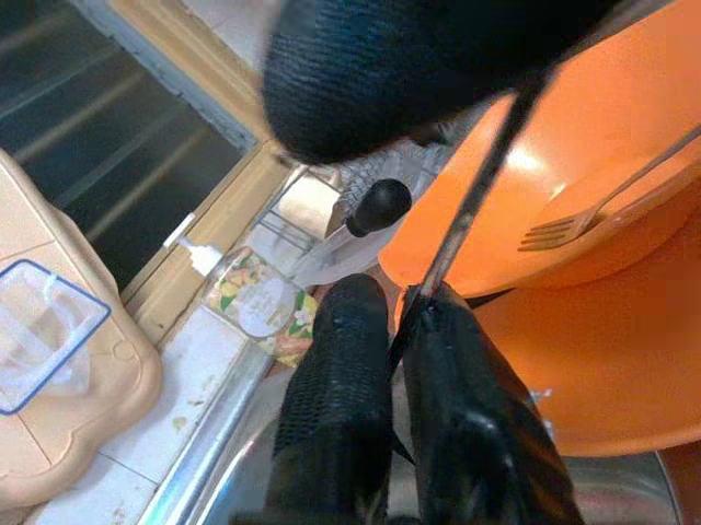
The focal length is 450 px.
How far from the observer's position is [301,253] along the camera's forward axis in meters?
0.633

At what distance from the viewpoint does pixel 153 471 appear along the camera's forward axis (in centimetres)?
45.4

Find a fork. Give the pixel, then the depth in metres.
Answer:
(582, 218), 0.232 metres

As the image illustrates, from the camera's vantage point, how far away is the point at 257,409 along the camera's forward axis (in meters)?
0.448

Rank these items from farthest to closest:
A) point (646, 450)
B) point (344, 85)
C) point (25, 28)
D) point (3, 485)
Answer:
1. point (25, 28)
2. point (3, 485)
3. point (646, 450)
4. point (344, 85)

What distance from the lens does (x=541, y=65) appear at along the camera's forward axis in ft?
0.182

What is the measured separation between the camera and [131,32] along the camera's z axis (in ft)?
2.268

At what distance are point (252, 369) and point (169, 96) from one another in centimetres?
47.2

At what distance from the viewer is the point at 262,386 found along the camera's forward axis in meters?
0.480

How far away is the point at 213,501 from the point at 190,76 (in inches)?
25.38

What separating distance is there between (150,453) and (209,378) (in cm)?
9.6

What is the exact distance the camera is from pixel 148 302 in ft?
1.735

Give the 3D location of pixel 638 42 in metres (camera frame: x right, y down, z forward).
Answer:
(0.152, -0.119, 0.235)

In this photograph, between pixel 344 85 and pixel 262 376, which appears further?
pixel 262 376

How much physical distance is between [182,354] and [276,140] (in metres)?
0.502

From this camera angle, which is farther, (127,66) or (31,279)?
(127,66)

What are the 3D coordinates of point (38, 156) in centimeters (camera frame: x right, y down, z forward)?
(-40.4, -13.8, 56.4)

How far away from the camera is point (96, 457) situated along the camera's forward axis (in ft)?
1.413
